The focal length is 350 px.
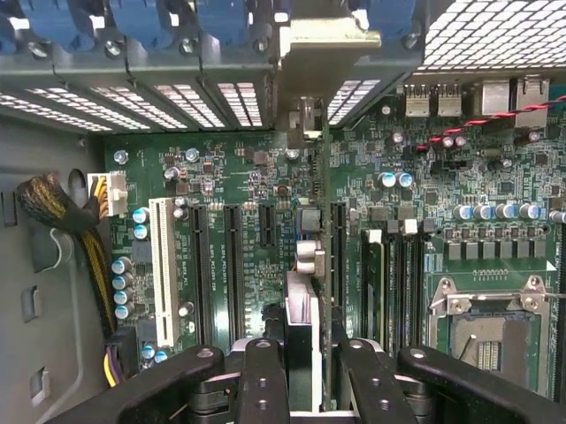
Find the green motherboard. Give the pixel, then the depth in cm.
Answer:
(424,213), 20.9 cm

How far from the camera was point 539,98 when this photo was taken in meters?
0.18

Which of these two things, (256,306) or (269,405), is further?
(256,306)

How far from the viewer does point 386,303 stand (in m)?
0.21

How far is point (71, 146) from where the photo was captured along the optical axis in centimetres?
18.2

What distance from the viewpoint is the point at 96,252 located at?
0.19 metres

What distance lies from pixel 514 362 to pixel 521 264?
63mm

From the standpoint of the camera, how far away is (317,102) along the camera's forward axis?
12.3 centimetres

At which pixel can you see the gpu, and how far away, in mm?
(301, 309), 125 mm

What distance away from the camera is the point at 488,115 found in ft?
0.59

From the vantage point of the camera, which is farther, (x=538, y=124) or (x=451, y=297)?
(x=451, y=297)

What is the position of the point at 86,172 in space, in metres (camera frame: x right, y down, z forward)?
(-0.112, -0.025, 0.197)

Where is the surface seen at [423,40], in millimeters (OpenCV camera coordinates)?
(39, -49, 96)

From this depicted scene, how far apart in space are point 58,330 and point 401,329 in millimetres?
189

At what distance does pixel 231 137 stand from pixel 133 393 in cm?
15.1

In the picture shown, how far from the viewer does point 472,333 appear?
0.21m

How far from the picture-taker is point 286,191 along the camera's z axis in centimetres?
20.5

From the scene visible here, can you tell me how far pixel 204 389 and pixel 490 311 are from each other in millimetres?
192

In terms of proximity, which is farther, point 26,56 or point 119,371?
point 119,371
